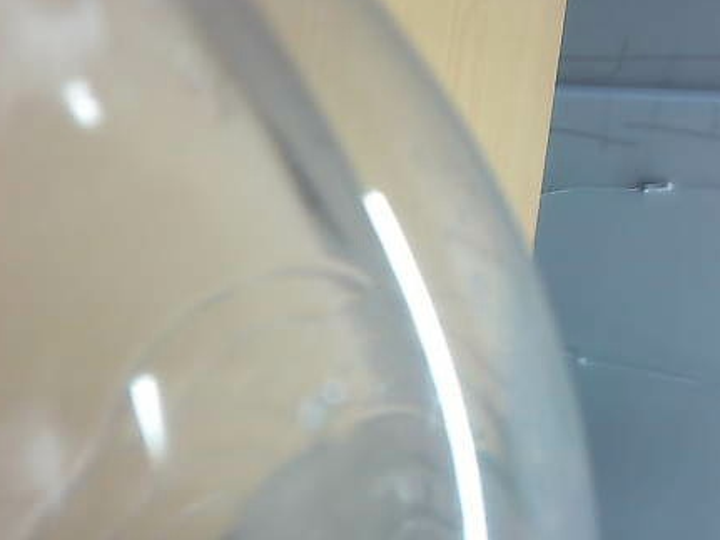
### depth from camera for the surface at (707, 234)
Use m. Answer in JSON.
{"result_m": 1.62}

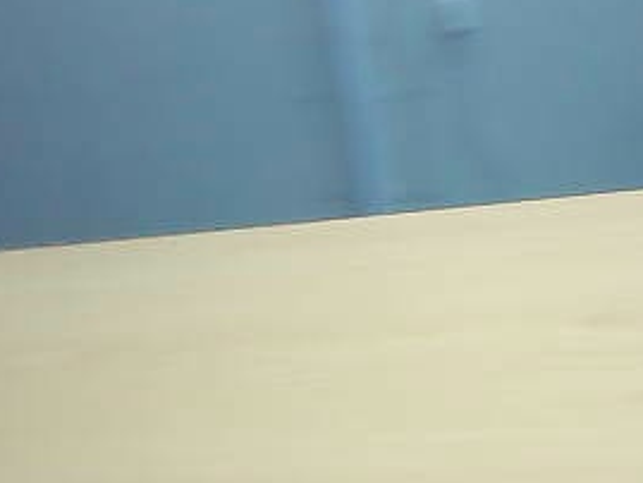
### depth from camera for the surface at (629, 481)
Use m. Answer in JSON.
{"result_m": 0.42}

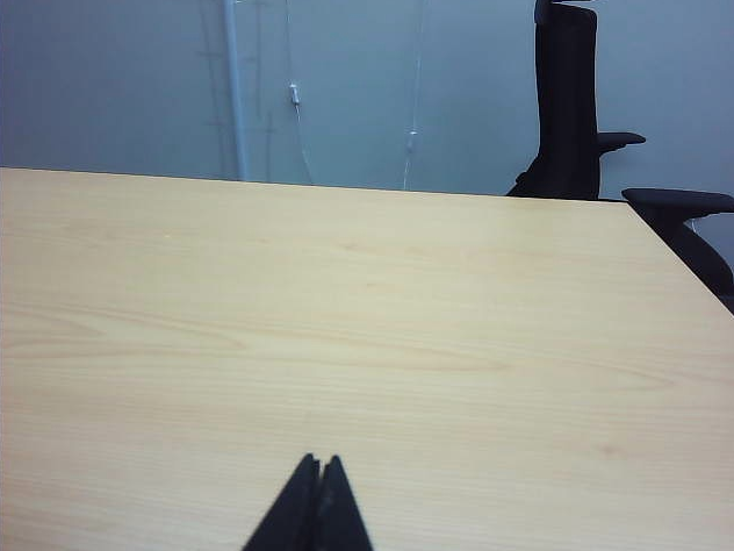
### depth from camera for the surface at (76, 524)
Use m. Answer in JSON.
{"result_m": 0.26}

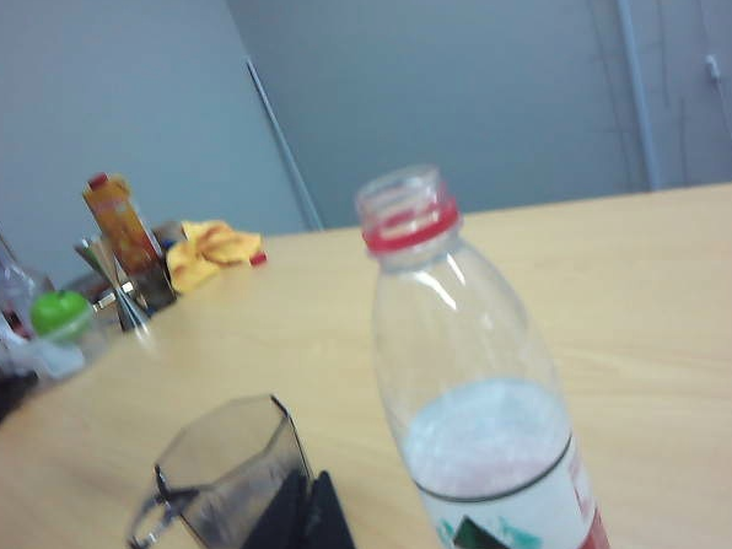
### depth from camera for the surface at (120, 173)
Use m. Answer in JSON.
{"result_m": 2.14}

